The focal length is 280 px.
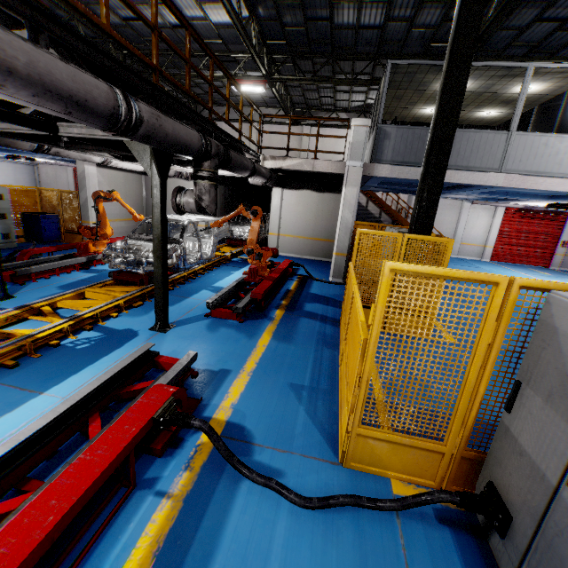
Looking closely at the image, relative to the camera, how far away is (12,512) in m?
2.06

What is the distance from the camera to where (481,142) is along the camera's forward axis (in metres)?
8.94

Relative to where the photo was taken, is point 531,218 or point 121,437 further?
point 531,218

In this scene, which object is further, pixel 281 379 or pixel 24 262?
pixel 24 262

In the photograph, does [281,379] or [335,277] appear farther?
[335,277]

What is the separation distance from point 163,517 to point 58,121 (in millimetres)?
6258

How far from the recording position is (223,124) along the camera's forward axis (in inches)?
845

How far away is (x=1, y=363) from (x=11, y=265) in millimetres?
5153

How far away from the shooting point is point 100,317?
225 inches

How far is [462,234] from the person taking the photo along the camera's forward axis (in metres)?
20.3

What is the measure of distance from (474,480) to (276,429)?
2087 millimetres

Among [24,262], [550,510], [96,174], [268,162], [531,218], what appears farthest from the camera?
[531,218]

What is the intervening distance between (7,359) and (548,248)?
27356 millimetres

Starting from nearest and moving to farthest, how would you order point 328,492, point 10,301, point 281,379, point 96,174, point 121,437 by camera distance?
point 121,437
point 328,492
point 281,379
point 10,301
point 96,174

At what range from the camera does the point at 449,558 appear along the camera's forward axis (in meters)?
2.31

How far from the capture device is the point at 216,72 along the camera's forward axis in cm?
1580

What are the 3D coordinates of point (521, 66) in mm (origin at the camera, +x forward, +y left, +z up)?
(8289, -6929, 6359)

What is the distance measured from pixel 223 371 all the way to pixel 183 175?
11032 mm

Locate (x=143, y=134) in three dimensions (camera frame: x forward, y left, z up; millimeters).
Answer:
(3611, 1789, 1902)

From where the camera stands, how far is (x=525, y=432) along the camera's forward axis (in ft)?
7.18

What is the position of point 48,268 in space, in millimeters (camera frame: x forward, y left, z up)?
(7793, 6466, 426)

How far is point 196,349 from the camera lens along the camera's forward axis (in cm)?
504

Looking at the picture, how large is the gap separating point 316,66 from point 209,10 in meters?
5.57
